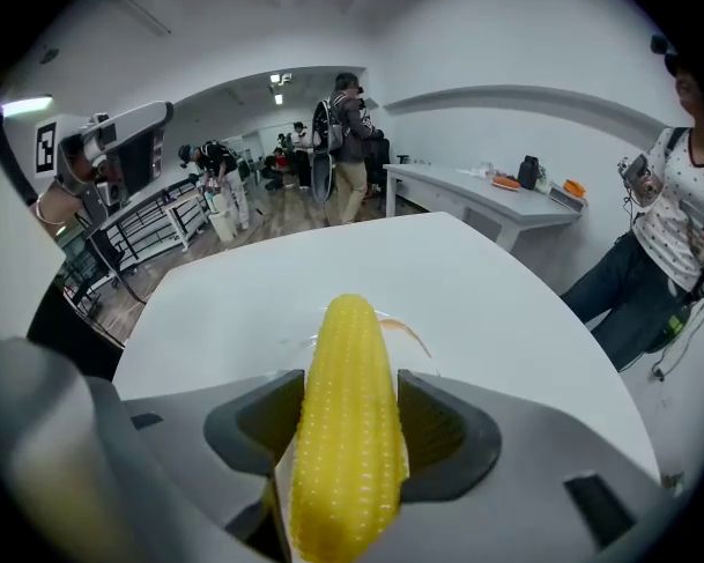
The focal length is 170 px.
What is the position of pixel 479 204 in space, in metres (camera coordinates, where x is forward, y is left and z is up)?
(0.539, -0.473, 0.291)

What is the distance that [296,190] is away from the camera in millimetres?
3664

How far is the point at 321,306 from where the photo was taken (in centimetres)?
18.4

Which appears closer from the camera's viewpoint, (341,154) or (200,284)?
(200,284)

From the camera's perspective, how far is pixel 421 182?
0.831 m

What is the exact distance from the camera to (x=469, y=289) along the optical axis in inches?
7.24

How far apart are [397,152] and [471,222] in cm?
171.6

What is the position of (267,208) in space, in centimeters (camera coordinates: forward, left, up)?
(289.4, 154.3, 134.4)

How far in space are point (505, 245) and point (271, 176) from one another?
4.902m

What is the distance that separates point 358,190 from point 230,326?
166.3cm

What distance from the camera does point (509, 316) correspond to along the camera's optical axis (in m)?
0.150

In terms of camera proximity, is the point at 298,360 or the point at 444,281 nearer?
the point at 298,360

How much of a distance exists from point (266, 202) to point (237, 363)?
3.828 m

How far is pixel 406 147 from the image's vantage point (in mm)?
2107

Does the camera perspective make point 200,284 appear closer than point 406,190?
Yes

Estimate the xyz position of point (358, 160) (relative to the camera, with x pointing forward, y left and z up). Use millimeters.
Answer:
(1350, -62, 1059)

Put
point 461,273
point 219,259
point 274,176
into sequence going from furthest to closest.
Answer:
point 274,176
point 219,259
point 461,273

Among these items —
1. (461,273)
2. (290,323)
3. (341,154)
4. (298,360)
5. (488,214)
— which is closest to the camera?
(298,360)

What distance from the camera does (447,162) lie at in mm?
1584

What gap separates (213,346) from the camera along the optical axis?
152mm

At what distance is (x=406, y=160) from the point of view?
2.224 metres

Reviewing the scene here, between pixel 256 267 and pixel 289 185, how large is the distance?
473.8cm

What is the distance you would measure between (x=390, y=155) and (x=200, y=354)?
3346 millimetres
